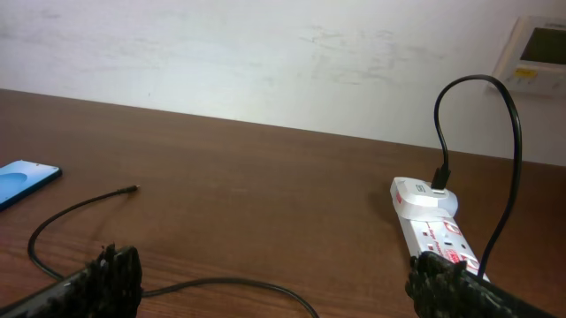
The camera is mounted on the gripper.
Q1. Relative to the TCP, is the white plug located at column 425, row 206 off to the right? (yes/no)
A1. yes

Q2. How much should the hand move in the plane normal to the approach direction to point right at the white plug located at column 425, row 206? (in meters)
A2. right: 0.175, down: 0.126

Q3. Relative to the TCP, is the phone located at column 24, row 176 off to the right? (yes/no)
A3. no

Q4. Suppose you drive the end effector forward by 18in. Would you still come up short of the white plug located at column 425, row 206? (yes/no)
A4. no

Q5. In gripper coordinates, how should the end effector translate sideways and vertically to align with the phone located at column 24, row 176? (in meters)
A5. left: 0.345, down: 0.109

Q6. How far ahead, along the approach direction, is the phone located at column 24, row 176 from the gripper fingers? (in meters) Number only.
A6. 0.262

